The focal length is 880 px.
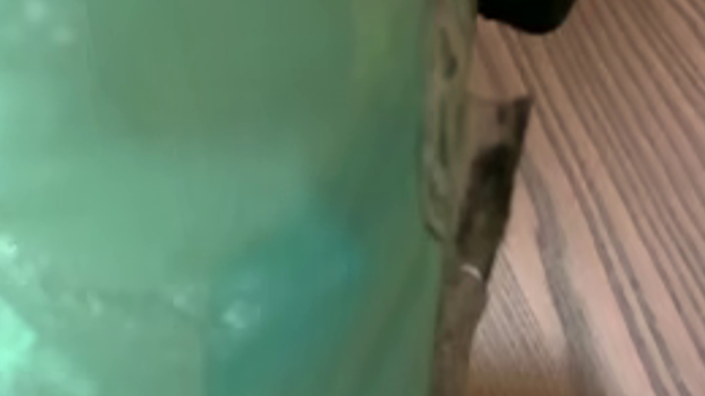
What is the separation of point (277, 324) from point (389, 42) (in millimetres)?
21

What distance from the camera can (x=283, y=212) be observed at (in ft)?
0.192

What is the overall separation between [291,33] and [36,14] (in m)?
0.016

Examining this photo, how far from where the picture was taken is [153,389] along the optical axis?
0.194ft

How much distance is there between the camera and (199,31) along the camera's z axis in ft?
0.175

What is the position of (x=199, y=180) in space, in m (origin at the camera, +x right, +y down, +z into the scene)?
(-0.010, -0.001, 0.056)

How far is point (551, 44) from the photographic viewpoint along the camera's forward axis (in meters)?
0.474

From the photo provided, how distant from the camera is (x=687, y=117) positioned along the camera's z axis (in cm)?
40.0

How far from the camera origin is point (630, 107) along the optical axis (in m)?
0.423

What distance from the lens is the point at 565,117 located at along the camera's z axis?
45.0cm

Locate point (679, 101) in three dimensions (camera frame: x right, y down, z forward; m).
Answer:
(0.143, -0.044, 0.405)

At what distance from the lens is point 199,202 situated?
0.185ft

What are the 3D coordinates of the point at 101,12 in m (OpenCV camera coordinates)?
(-0.015, -0.011, 0.051)

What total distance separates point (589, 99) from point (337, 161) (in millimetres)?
402

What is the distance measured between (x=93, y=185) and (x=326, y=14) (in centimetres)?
1.9

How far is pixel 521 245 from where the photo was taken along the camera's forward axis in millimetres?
442
